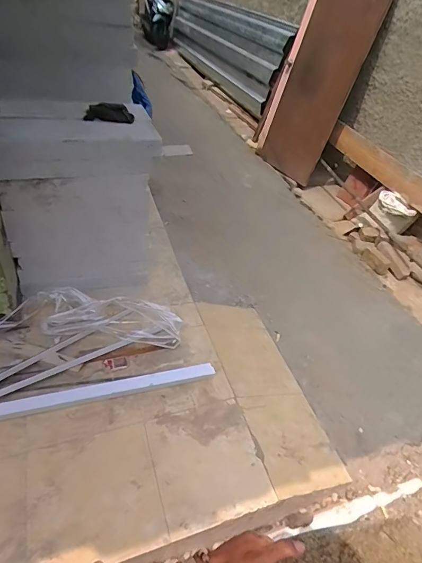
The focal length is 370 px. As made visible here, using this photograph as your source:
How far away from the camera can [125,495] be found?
1150 millimetres

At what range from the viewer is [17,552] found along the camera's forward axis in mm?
1020

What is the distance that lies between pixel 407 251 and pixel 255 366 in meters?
1.505

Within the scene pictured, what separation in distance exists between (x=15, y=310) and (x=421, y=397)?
6.093ft

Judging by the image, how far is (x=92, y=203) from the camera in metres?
1.546

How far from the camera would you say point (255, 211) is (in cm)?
248.2

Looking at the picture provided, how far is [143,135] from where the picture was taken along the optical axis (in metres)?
1.486

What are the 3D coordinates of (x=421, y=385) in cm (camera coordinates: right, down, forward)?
(103.2, 51.0, 179.5)

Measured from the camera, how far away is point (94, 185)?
149.1 centimetres

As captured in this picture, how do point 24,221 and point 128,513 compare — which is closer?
point 128,513

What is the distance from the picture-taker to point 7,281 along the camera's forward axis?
1347mm

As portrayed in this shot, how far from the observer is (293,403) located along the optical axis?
159.5 cm

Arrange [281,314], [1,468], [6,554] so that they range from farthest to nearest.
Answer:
[281,314] → [1,468] → [6,554]

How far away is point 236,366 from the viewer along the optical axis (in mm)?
1608

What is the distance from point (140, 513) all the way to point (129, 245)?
1088 millimetres

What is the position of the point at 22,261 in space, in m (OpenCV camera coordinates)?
(-0.798, -0.086, 1.553)

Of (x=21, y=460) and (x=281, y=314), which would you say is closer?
(x=21, y=460)

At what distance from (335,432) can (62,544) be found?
109.4 cm

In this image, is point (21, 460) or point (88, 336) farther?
point (88, 336)

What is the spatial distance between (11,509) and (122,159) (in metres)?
1.245

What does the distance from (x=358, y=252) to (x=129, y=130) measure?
1.781 meters

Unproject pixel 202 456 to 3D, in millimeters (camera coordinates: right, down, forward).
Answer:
(-31, 614, 1284)

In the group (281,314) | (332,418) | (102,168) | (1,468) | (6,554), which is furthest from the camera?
(281,314)
